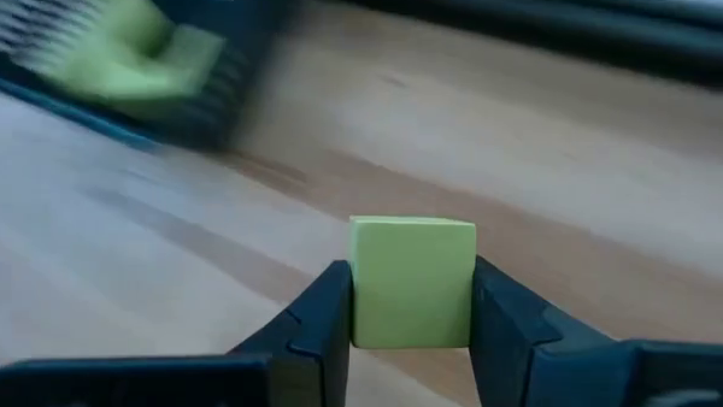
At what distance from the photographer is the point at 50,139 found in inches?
8.88

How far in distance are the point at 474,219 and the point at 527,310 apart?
0.269 feet

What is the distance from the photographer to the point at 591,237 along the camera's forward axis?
5.52 inches

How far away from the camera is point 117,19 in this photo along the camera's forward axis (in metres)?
0.19

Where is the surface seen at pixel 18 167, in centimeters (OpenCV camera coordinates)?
(-19.7, -2.0, 22.7)

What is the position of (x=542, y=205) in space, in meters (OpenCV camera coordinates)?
(0.069, 0.001, 0.147)

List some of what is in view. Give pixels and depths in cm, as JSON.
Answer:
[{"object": "lime green cube", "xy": [412, 284], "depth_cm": 9.3}]

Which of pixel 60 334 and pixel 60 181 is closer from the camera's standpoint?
pixel 60 334

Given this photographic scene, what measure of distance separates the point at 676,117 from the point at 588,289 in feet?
0.23

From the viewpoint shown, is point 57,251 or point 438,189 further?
point 57,251

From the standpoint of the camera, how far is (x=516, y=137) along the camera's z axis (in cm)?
15.5

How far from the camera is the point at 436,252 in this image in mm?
94

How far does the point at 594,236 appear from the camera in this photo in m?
0.14

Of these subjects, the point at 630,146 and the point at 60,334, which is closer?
the point at 630,146

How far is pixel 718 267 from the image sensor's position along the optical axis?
0.13 m

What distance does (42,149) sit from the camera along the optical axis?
0.23 m

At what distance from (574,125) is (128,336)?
215mm

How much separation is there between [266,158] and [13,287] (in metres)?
0.16
